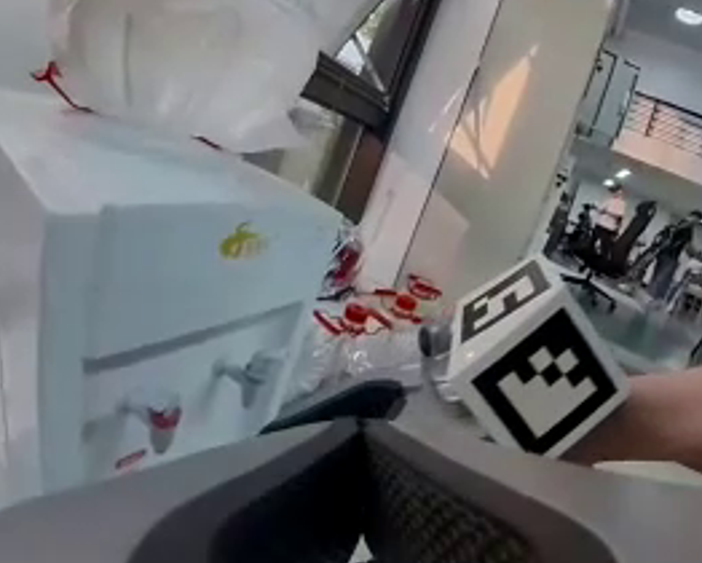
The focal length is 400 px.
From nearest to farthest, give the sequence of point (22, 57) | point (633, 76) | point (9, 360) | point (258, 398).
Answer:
point (9, 360) < point (258, 398) < point (22, 57) < point (633, 76)

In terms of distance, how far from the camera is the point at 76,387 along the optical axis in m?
0.234

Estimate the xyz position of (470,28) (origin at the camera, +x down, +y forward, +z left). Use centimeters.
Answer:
(-98.9, 136.6, -47.0)

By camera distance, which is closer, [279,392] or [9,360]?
[9,360]

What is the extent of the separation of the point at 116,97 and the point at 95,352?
175mm

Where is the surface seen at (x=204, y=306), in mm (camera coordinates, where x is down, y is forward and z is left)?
(20, 295, 109)

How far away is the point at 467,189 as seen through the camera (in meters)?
1.478

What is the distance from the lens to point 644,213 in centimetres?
332.6

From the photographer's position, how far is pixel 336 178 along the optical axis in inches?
66.12

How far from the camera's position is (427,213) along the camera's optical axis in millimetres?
1568

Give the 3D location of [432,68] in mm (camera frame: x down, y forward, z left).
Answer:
(-848, 1460, -327)

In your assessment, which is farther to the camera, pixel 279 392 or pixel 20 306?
pixel 279 392

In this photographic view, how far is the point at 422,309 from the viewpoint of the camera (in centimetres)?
130.4

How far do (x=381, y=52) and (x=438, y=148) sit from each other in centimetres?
47.9

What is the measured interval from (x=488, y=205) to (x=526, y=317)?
139.6cm

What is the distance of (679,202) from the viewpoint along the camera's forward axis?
16.082 ft

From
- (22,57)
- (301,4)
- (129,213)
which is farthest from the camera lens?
(22,57)

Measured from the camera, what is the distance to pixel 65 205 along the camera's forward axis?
181 mm

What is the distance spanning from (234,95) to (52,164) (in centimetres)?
13.8

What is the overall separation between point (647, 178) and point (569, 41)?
525.2 centimetres

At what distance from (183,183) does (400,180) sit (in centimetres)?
140.8

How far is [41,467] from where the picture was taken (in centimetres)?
23.6
